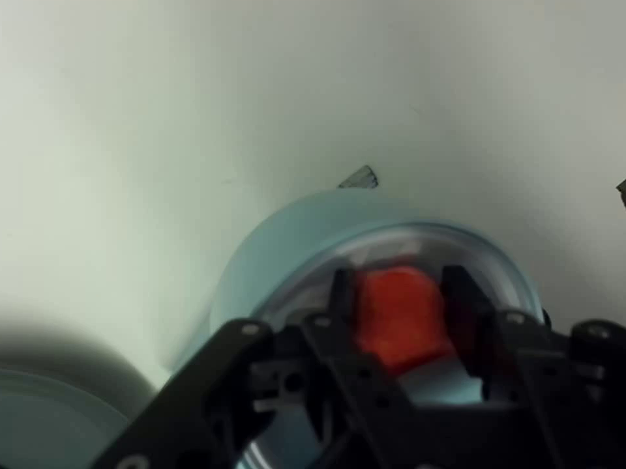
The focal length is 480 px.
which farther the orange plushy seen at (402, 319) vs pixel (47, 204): pixel (47, 204)
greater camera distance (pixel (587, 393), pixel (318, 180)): pixel (318, 180)
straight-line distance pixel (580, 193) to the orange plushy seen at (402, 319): 12.4 inches
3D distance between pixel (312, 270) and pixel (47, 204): 8.6 inches
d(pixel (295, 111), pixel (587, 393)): 10.2 inches
